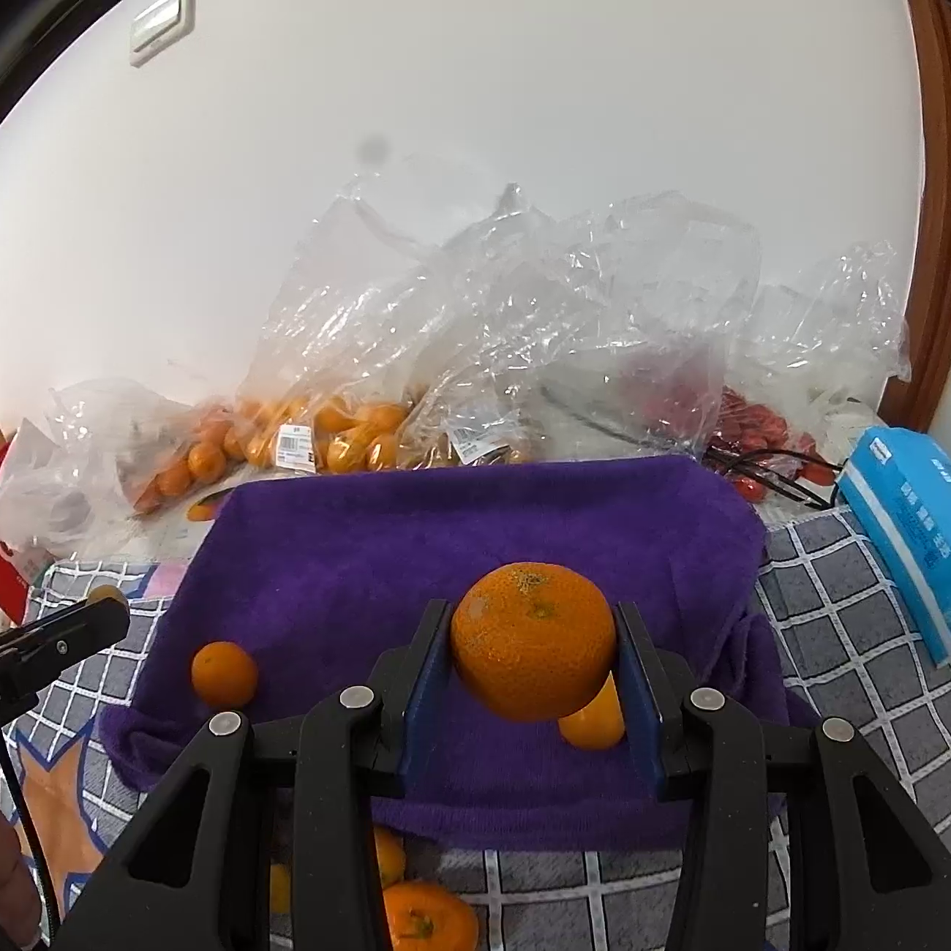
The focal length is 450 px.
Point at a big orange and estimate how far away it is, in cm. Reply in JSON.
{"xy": [533, 641], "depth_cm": 9.5}
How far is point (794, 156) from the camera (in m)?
0.269
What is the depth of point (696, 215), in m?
0.163
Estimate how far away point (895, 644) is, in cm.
18.3
